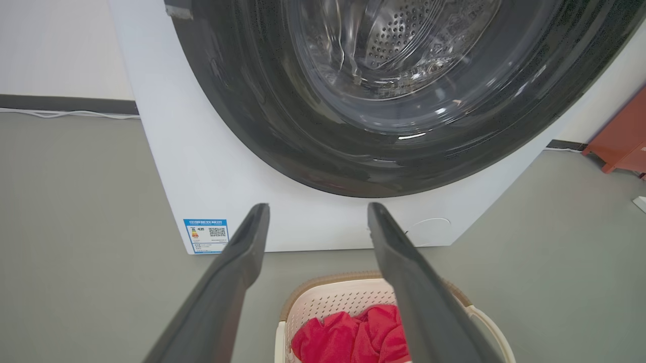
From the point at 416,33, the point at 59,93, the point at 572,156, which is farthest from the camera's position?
the point at 572,156

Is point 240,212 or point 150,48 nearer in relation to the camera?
point 150,48

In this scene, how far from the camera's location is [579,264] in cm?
64.0

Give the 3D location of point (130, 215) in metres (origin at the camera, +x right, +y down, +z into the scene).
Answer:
(-0.428, 0.092, 0.544)

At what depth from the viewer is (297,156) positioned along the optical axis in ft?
1.025

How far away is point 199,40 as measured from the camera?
0.661 ft

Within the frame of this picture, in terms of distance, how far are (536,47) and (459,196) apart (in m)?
0.260

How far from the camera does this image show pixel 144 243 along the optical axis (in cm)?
50.2

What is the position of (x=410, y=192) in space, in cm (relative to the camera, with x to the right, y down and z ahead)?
(14.1, 2.9, 39.2)

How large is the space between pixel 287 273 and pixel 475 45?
498 millimetres

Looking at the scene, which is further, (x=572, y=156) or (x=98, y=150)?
(x=572, y=156)

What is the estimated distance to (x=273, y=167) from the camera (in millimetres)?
314

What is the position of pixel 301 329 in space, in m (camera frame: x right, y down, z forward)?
(-0.033, 0.259, 0.407)

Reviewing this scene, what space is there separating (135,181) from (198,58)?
0.551 m

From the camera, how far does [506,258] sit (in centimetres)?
62.1

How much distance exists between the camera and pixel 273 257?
0.522 metres

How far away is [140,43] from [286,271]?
1.445ft

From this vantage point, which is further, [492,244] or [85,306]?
[492,244]

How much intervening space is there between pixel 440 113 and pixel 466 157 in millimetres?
77

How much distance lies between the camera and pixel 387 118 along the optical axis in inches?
13.27

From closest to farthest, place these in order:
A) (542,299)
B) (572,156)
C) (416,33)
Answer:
(416,33)
(542,299)
(572,156)

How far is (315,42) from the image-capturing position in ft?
0.874

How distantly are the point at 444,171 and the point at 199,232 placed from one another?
1.367 feet
